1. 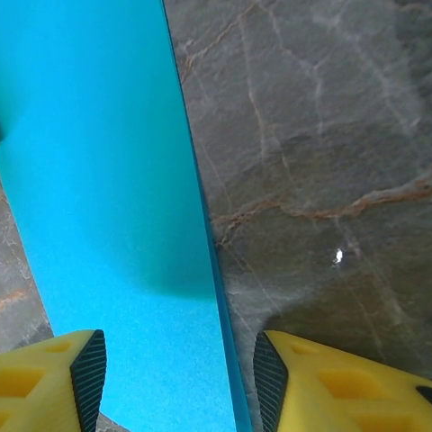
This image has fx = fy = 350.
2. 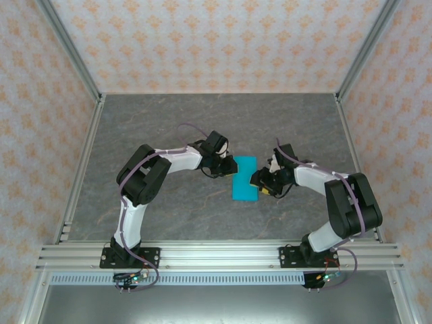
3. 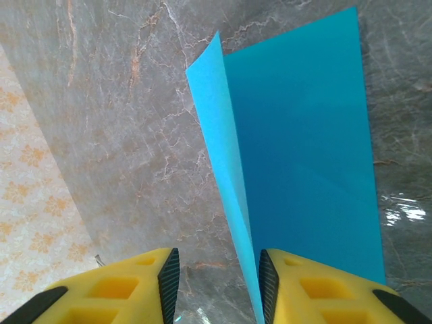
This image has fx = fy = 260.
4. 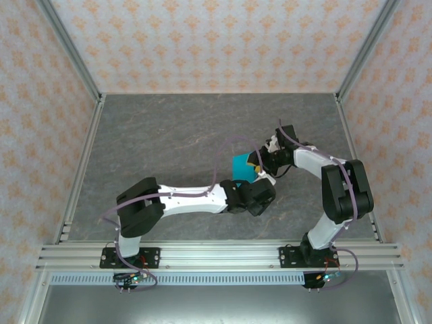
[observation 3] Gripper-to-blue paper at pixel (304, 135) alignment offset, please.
3.5 cm to the right / 3.4 cm up
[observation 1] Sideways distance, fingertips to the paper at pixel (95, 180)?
2.5 cm to the left
